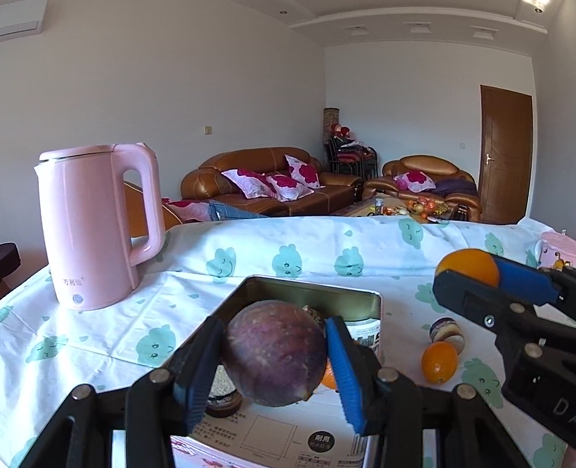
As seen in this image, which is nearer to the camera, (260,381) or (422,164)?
(260,381)

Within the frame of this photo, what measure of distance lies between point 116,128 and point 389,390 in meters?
2.389

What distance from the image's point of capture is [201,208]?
141.9cm

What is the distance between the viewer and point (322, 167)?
13.560ft

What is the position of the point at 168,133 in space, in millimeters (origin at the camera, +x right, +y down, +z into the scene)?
(-1065, -928, 2194)

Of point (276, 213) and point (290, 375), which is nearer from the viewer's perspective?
point (290, 375)

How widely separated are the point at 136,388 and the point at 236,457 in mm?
85

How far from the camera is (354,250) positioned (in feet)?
1.314

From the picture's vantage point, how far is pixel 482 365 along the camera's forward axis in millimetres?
199

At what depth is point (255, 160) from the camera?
2.825 m

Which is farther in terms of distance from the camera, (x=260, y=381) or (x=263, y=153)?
(x=263, y=153)

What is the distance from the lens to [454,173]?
3.164 m

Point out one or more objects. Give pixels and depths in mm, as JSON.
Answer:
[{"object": "tin", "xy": [313, 290], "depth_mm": 285}, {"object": "purple fruit", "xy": [275, 353], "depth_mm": 94}]

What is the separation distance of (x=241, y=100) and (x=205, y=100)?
0.525 m

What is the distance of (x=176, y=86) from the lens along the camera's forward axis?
2.139 meters

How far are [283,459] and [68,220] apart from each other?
346 mm

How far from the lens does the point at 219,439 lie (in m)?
0.148

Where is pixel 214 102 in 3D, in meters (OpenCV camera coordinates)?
(-0.743, -1.387, 2.541)
